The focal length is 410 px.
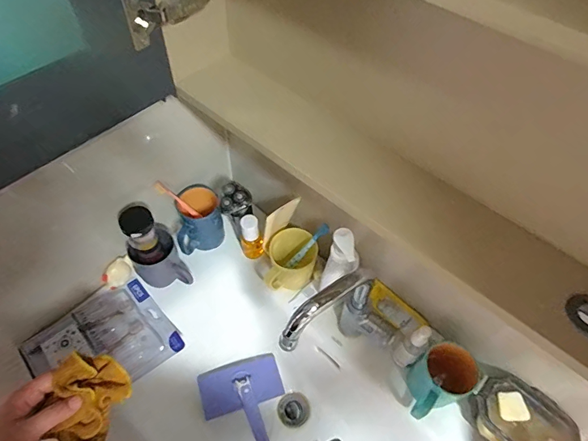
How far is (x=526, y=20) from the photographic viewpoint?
9.83 inches

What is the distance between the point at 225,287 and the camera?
0.815 metres

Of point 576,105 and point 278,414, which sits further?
point 278,414

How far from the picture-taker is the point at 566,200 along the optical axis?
20.04 inches

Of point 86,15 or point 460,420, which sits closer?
point 86,15

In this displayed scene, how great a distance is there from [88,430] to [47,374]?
7.6cm

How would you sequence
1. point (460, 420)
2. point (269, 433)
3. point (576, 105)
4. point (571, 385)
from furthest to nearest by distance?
point (269, 433) → point (460, 420) → point (571, 385) → point (576, 105)

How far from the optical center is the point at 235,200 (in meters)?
0.721

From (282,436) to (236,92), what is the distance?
0.634 meters

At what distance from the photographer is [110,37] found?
45.2 centimetres

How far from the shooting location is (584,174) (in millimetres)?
494

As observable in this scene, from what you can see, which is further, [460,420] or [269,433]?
[269,433]

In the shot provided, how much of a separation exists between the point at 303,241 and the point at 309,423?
356mm

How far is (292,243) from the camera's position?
2.558 ft

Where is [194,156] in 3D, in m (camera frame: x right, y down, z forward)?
(-0.182, -0.117, 0.742)

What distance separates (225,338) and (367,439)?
1.056 ft

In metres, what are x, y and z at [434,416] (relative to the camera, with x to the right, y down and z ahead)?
(0.240, 0.336, 0.696)

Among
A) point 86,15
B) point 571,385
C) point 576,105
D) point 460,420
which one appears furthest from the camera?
point 460,420

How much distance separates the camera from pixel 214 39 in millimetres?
575

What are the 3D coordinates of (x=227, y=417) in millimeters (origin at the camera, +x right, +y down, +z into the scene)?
(-131, 388, 803)

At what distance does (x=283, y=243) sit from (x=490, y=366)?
15.96 inches

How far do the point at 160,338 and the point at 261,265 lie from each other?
0.767 feet

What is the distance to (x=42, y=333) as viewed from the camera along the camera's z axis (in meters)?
0.691
